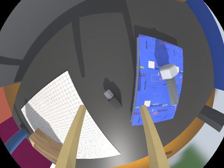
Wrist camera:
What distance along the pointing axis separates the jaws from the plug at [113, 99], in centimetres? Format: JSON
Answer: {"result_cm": 1.9}
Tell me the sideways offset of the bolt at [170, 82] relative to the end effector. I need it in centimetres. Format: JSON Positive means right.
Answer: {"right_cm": 10.1}
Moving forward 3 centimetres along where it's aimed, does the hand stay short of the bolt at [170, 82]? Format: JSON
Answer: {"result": false}
